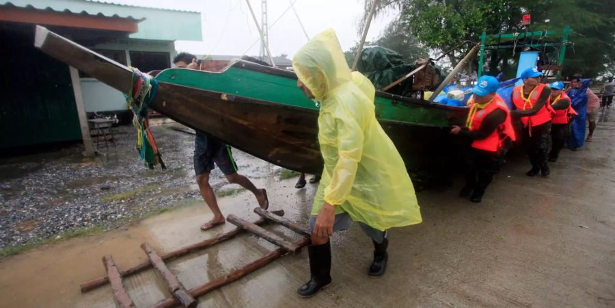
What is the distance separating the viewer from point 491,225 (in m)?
3.32

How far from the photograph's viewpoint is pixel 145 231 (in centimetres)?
333

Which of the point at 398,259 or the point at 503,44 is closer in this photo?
the point at 398,259

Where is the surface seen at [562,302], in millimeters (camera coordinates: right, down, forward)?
(1713, 993, 2160)

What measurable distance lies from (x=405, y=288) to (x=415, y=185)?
220 cm

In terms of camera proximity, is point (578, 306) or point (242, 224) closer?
point (578, 306)

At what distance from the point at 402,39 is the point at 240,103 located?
1644 cm

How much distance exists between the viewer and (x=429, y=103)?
12.3ft

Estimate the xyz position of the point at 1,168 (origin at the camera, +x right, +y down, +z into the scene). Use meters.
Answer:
(-5.62, 0.27, 5.91)

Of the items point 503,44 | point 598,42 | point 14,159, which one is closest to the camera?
point 14,159

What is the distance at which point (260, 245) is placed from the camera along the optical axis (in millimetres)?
3002

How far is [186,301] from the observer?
204cm

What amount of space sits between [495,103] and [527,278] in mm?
1897

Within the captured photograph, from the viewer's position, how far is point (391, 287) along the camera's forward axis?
7.77 feet

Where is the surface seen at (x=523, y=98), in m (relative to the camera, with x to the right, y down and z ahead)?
(3.09, -0.79, 4.61)

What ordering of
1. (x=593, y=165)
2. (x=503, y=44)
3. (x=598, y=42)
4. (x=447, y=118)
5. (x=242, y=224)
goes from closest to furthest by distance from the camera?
(x=242, y=224) → (x=447, y=118) → (x=593, y=165) → (x=503, y=44) → (x=598, y=42)

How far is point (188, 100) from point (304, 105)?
1.06 metres

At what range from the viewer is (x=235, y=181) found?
3398 mm

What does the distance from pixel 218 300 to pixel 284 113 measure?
1.54 m

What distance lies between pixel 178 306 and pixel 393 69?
371 cm

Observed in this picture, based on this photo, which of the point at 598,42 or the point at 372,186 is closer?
the point at 372,186

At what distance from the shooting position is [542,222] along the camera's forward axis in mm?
3330

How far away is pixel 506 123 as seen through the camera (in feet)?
11.8
